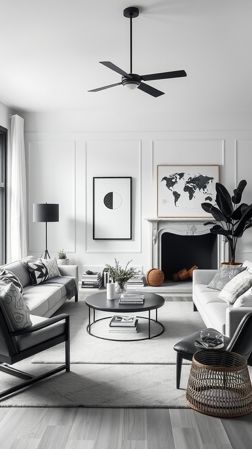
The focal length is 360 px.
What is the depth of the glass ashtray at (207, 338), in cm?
268.0
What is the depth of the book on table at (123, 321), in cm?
409.4
